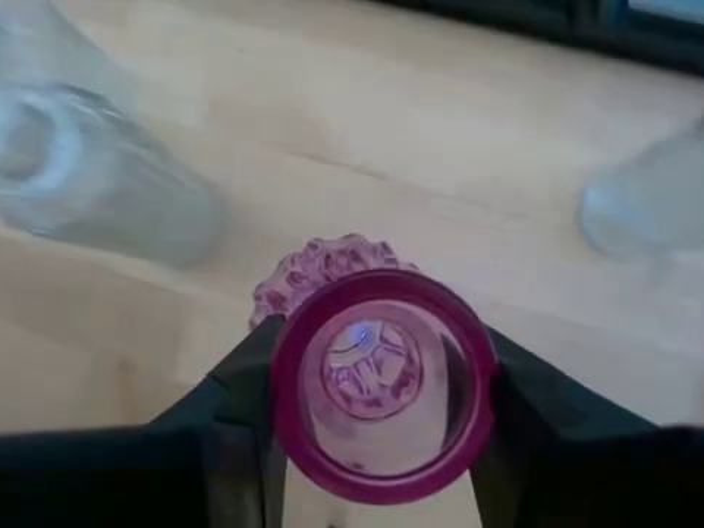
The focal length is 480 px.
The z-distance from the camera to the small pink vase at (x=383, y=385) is 8.0 cm.
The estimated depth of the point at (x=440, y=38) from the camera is 27.4 cm.
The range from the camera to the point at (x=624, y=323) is 25.9 cm.
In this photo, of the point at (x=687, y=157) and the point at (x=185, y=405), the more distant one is the point at (x=687, y=157).
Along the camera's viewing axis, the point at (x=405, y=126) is 27.1 cm out.
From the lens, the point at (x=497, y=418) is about 7.5 cm away.
